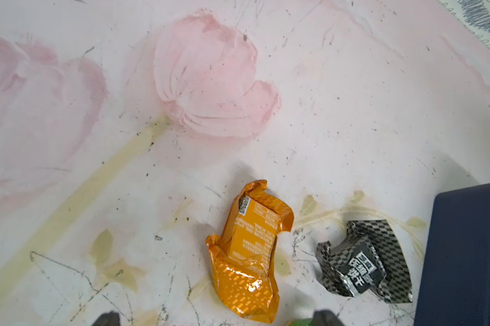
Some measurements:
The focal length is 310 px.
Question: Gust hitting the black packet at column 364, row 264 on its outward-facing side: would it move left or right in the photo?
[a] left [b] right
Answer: [a] left

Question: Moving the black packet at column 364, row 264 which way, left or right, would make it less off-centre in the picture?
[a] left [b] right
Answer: [a] left

